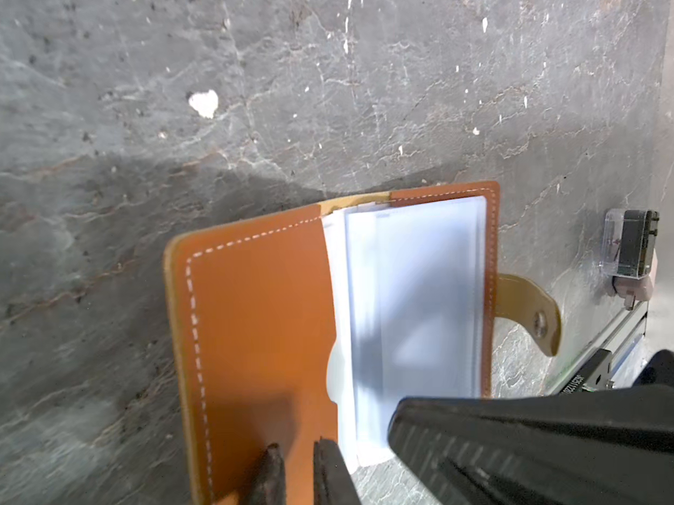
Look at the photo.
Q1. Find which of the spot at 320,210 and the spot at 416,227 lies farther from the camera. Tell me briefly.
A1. The farther one is the spot at 416,227.

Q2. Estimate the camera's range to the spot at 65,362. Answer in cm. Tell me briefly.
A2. About 7.8 cm from the camera.

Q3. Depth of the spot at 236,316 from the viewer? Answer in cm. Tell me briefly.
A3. About 8.6 cm from the camera.

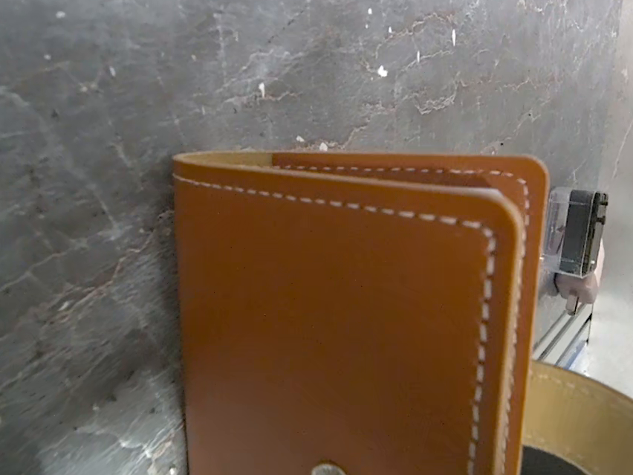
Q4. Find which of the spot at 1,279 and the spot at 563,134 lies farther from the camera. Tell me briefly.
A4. The farther one is the spot at 563,134.

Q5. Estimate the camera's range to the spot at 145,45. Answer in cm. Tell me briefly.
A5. About 10.2 cm from the camera.

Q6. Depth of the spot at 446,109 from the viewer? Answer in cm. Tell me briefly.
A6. About 22.3 cm from the camera.

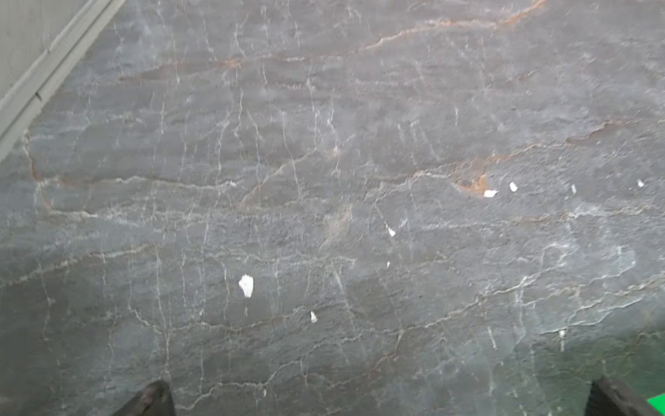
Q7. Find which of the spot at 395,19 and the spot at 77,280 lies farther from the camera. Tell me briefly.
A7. The farther one is the spot at 395,19.

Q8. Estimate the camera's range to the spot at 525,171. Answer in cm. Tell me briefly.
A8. About 22.4 cm from the camera.

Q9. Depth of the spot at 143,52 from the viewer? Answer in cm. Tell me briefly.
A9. About 30.7 cm from the camera.

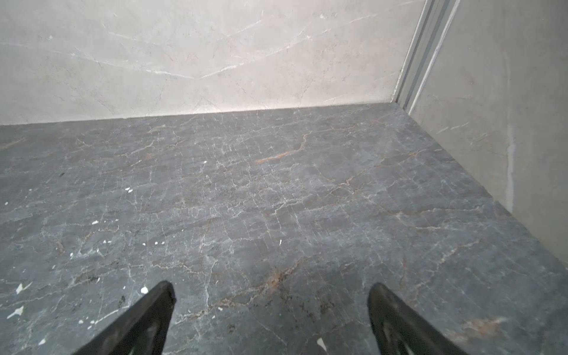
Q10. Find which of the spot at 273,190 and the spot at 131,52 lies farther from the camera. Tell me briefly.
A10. The farther one is the spot at 131,52.

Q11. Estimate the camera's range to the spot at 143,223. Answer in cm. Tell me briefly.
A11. About 23.8 cm from the camera.

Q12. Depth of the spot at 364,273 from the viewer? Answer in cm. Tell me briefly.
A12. About 18.6 cm from the camera.

